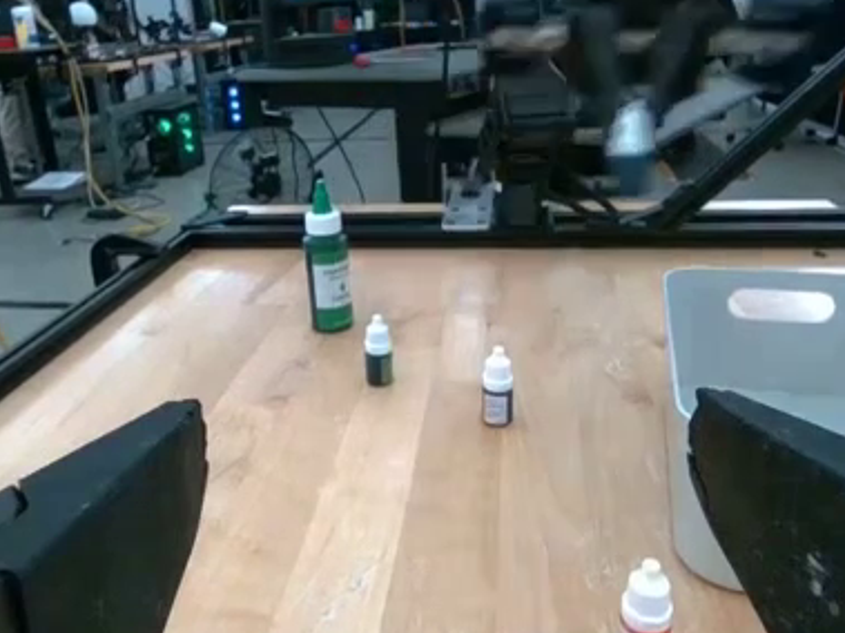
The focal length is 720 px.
distance from fingertips to the small orange bottle @ x=645, y=625? Roughly is fine.
Answer: 20 cm.
How far from the camera would you say the green bottle @ x=328, y=248 is? Roughly is fine.
Answer: 55 cm.
Which side of the fingers is the green bottle @ x=328, y=248 on, and how far over? Roughly is fine.
Answer: 5 cm to the left.
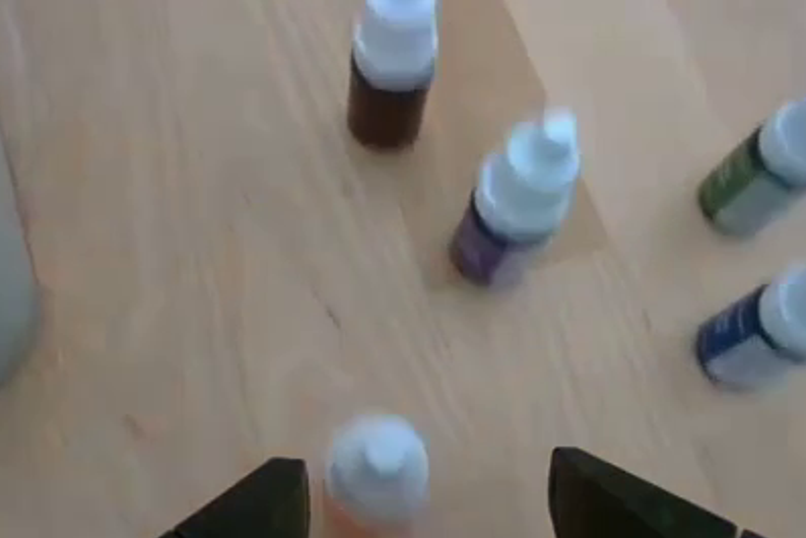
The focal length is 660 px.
distance from fingertips to the white cap @ x=530, y=173? Roughly is fine.
Answer: 6 cm.
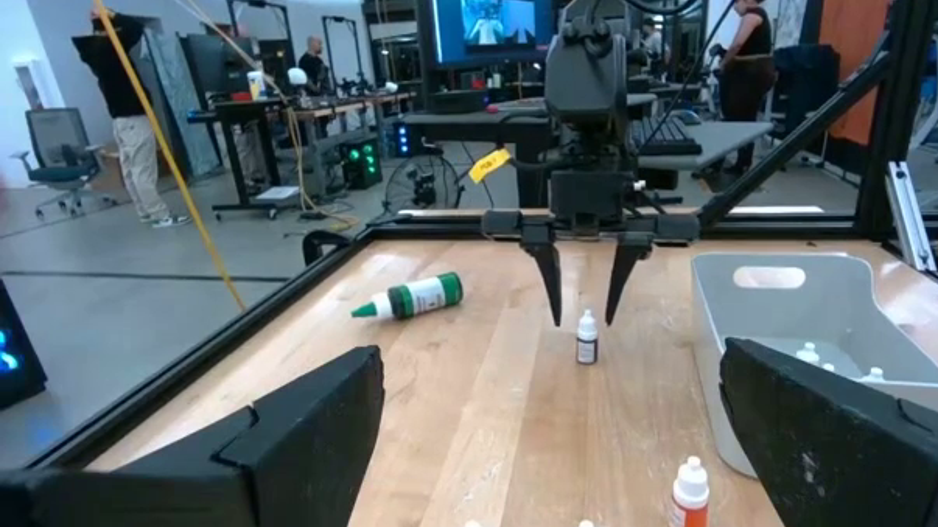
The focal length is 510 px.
distance from fingertips to the small orange bottle @ x=689, y=499? Roughly is fine.
Answer: 20 cm.
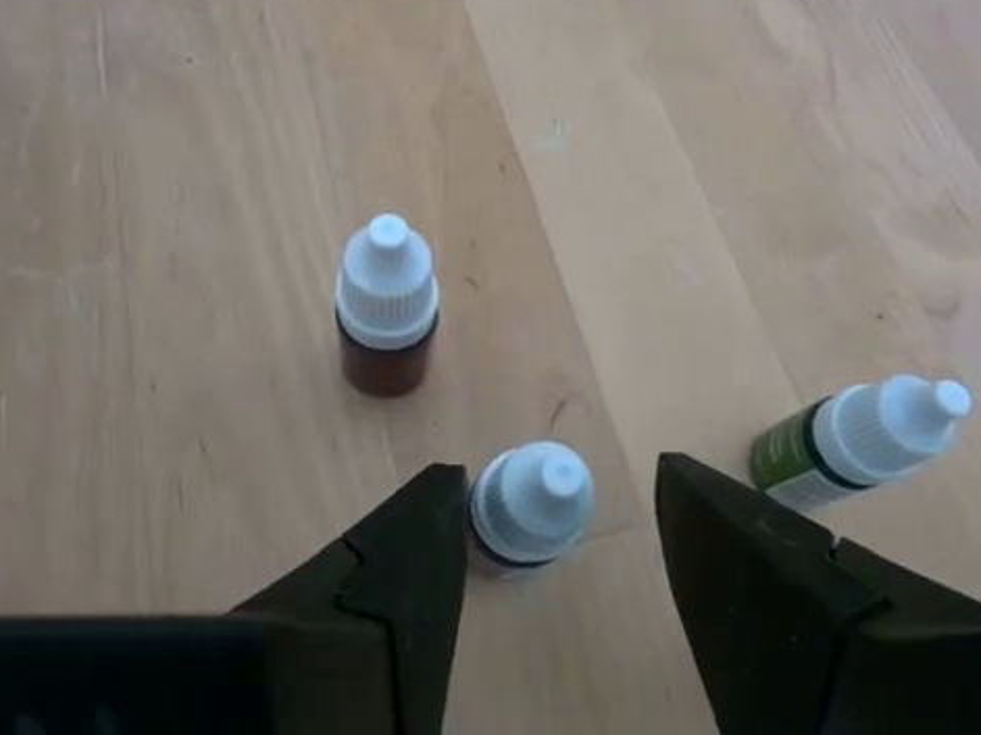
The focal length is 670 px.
distance from fingertips to the white cap @ x=386, y=294? Roughly is fine.
Answer: 4 cm.
